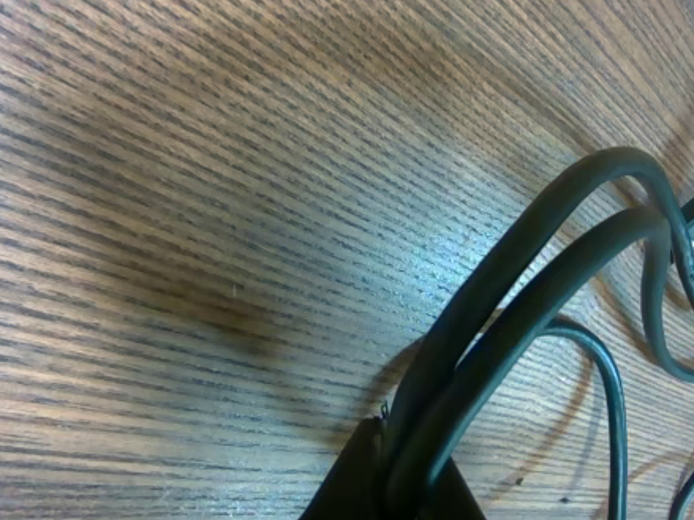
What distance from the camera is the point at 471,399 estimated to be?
0.244 ft

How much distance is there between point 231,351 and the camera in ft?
0.33

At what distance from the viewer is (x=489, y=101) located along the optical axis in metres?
0.11

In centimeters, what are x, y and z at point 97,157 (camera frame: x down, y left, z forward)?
(-1.5, 3.6, 7.9)

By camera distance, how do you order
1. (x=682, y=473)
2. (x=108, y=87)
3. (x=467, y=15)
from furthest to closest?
(x=682, y=473) → (x=467, y=15) → (x=108, y=87)

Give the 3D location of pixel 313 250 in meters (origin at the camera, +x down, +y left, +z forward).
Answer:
(-0.002, 0.006, 0.100)

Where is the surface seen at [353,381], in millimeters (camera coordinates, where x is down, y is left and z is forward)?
(28, -2, 117)

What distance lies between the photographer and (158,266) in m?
0.09

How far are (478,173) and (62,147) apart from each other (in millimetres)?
77

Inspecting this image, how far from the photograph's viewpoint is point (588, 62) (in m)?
0.12

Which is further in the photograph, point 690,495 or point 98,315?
point 690,495

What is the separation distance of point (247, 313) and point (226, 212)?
2.0cm

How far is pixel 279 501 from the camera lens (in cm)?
12.0

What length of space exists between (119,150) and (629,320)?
15.8 centimetres

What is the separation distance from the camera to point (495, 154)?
11.2 centimetres

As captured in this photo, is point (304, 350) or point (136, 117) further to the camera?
point (304, 350)

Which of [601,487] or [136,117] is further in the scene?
[601,487]

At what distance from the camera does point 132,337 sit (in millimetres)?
91

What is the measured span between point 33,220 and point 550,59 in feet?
0.34

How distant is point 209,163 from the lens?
0.09m

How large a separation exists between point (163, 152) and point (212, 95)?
0.01 metres

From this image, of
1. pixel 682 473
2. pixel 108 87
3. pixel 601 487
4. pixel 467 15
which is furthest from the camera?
pixel 682 473

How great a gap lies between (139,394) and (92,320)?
0.056 ft
